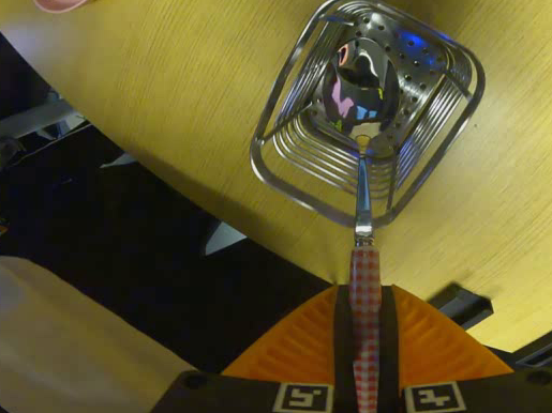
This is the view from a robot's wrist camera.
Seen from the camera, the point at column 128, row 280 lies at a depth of 29.5 centimetres.
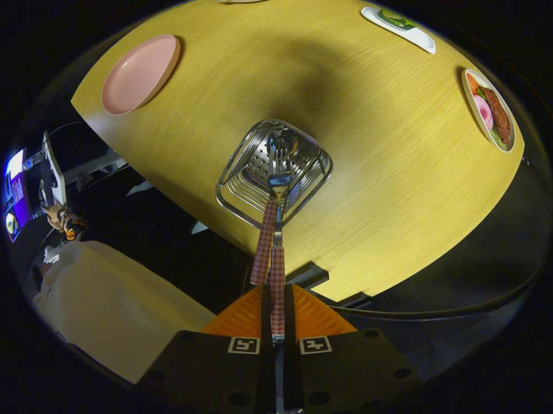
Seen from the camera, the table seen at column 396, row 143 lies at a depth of 20.2 centimetres.
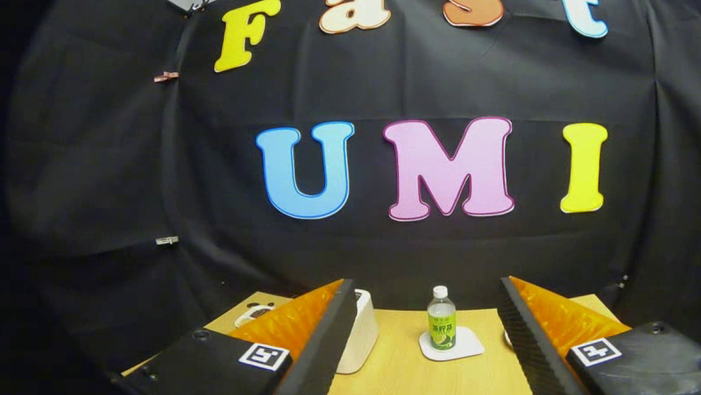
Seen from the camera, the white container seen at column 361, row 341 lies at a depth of 59.7 centimetres.
